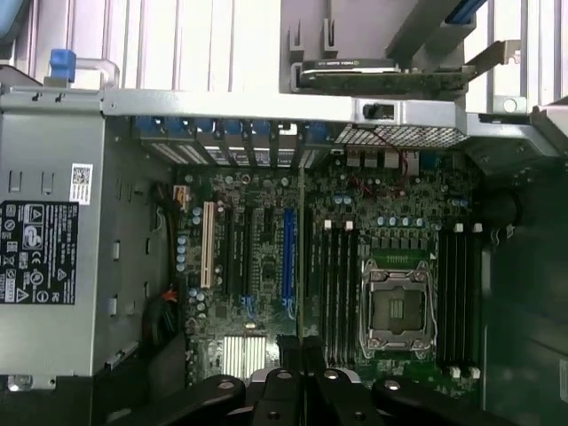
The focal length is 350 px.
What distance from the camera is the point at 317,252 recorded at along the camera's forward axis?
14.44 inches

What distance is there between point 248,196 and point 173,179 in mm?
80

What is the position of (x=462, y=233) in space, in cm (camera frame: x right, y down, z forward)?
(19.0, 1.8, 36.8)

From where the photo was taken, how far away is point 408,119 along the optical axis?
221 mm

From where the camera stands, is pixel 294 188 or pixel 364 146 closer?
pixel 364 146

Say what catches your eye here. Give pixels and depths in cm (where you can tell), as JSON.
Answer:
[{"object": "CPU socket", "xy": [397, 306], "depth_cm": 36.4}, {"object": "ram", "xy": [302, 266]}]

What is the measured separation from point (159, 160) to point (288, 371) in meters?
0.260

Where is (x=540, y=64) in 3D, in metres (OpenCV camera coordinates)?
(0.301, -0.179, 0.405)

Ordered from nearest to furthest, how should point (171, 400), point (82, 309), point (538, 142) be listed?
point (171, 400) → point (82, 309) → point (538, 142)

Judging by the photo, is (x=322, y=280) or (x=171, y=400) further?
(x=322, y=280)

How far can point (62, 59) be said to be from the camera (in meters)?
0.223

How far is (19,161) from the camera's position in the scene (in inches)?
8.54

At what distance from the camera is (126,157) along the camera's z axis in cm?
25.3

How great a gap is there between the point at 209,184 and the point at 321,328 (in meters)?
0.190

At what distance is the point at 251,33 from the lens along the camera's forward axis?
39.1 cm

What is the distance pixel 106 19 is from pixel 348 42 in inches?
10.69

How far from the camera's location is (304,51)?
1.255 ft

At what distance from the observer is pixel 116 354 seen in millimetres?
247
